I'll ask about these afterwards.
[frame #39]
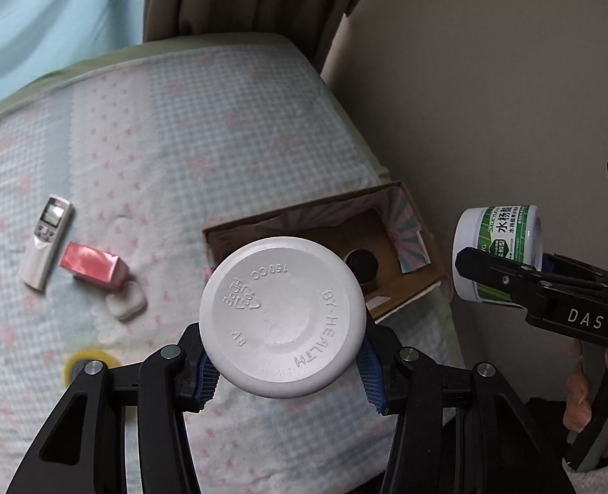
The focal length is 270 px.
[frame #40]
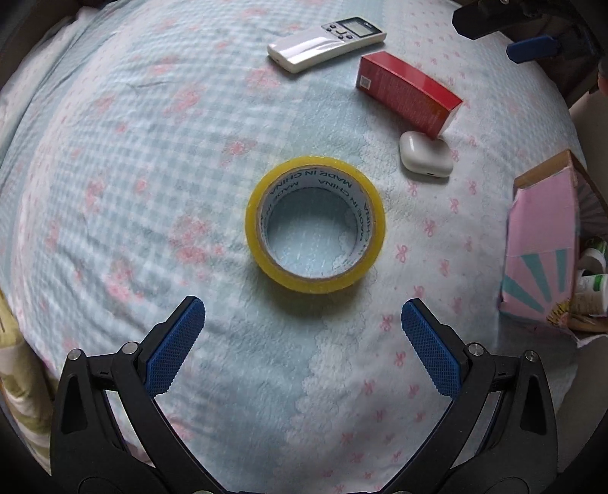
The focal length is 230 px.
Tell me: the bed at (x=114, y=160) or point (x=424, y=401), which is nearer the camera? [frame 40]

Point (x=424, y=401).

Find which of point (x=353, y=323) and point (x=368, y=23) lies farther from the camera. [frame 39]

I think point (x=368, y=23).

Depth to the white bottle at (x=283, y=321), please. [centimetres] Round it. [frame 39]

Looks like 8 centimetres.

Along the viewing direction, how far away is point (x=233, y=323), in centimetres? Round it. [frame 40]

Roughly 17 centimetres from the viewpoint.

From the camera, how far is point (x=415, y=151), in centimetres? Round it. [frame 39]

About 63 centimetres.

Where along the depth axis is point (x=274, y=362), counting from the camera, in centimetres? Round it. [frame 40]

It's 17 centimetres away.

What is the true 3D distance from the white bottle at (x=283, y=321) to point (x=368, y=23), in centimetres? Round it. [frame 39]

Around 81 centimetres, point to point.

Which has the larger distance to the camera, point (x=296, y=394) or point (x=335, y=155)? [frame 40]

I'd go with point (x=335, y=155).

